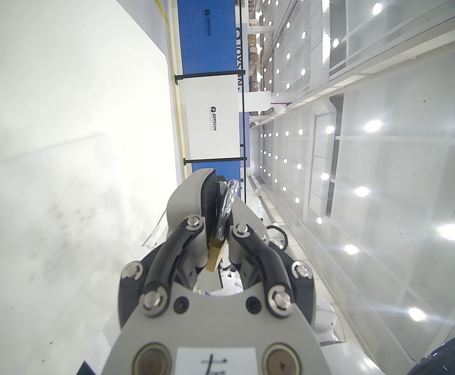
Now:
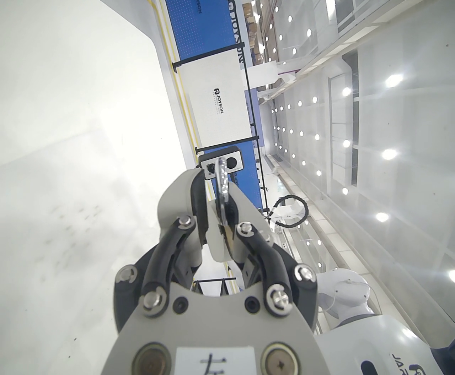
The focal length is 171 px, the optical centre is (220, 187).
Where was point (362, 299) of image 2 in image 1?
[329, 327]
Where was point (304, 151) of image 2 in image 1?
[286, 177]
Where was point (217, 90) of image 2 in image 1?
[213, 108]
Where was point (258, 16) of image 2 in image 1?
[260, 48]
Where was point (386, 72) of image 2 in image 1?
[367, 117]
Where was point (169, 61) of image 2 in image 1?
[172, 72]
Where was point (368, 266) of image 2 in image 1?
[334, 297]
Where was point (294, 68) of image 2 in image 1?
[285, 100]
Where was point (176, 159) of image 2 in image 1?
[169, 170]
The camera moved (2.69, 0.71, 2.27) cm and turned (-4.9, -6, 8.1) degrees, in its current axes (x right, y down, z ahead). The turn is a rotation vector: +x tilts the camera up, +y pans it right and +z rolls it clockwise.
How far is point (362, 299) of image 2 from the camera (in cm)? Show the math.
In image 1: (329, 327)
Lens distortion: too large to triangulate
Depth ~ 41.6 cm
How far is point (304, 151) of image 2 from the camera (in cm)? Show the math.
In image 1: (286, 177)
Lens distortion: small
Without the rotation = (286, 177) rotated by (4.9, 6, -8.1) degrees = (305, 150)
Shift in x = 305 - 304 = 1 px, too small to triangulate
Depth ~ 692.6 cm
